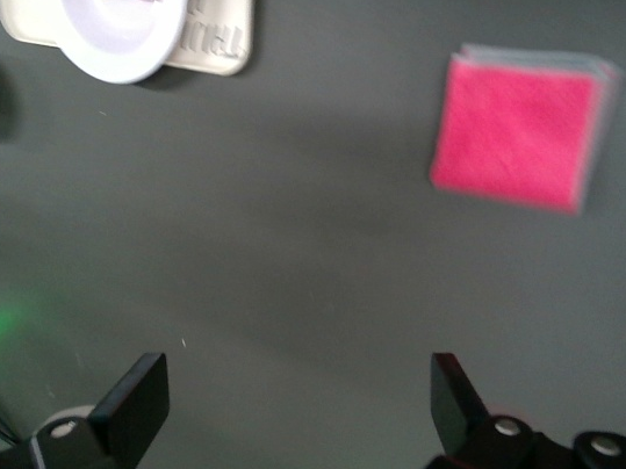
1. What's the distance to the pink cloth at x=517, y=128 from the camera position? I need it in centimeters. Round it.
36 cm
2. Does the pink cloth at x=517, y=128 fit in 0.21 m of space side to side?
yes
